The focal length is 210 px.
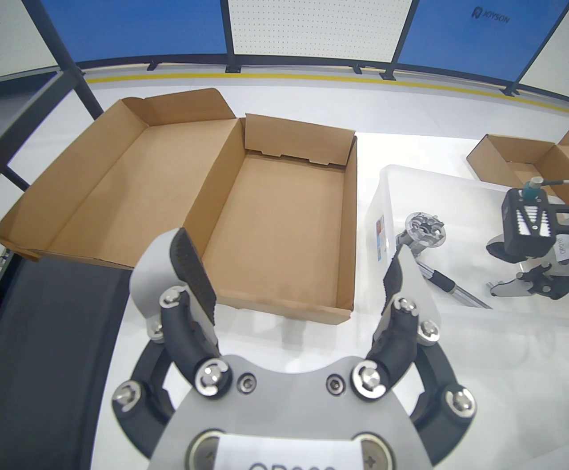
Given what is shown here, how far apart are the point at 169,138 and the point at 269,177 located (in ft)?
0.64

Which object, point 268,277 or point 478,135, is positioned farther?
point 478,135

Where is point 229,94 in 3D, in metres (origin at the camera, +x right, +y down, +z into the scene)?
(-0.387, -1.016, 1.489)

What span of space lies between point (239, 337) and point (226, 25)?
78.21 inches

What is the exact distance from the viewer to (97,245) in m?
0.27

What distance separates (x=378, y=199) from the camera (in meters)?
0.30

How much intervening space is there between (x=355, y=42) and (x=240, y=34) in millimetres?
879

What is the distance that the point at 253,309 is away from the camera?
0.903ft

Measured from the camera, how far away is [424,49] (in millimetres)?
1632

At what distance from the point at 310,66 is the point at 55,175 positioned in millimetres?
2063

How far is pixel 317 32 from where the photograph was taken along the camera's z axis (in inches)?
58.47

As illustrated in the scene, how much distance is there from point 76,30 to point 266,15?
1.31 meters

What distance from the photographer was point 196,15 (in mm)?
1322

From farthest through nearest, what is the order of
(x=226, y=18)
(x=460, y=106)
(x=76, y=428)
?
(x=460, y=106) → (x=226, y=18) → (x=76, y=428)

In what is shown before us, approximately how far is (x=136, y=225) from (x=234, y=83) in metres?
1.74

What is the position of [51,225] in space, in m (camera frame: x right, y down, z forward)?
(-0.335, -0.016, 0.285)

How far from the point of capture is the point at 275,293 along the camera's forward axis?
0.959 feet

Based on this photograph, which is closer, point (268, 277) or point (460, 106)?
point (268, 277)

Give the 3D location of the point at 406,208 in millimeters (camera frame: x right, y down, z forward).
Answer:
(209, -47, 357)

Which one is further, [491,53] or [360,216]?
[491,53]

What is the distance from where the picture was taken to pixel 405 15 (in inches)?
55.58

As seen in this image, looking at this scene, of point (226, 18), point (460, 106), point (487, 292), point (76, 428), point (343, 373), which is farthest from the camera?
point (460, 106)

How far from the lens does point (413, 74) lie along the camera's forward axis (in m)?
1.87
